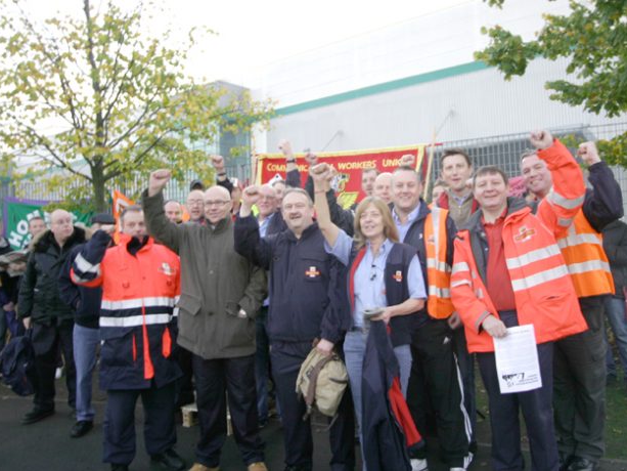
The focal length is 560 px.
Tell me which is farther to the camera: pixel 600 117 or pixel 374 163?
pixel 600 117

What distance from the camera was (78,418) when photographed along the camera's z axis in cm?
555

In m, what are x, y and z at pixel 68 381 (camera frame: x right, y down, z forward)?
(-2.63, 1.56, 6.01)

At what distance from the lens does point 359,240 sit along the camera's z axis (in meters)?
4.03

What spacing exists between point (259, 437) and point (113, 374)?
126cm

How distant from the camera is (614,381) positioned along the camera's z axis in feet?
20.2

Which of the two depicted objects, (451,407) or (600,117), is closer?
(451,407)

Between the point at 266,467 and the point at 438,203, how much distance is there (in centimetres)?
261

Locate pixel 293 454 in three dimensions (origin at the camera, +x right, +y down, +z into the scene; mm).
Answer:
(-151, 1617, 4146)

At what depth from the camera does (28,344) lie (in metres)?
5.91

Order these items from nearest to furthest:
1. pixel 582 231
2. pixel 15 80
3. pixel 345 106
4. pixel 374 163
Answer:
1. pixel 582 231
2. pixel 374 163
3. pixel 15 80
4. pixel 345 106

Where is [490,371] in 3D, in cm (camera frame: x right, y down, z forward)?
(111, 85, 351)

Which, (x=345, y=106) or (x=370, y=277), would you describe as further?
(x=345, y=106)

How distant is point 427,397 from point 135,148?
7.56 m

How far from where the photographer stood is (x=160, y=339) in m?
4.53

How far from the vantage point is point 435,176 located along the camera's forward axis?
11351mm

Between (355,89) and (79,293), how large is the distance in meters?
24.1

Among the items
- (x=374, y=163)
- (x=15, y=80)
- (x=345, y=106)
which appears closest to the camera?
(x=374, y=163)

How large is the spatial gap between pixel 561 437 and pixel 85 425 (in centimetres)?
434

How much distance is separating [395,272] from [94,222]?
11.2 feet

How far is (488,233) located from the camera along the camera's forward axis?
3661mm

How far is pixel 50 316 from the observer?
588 cm

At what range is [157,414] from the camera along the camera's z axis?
4626 mm
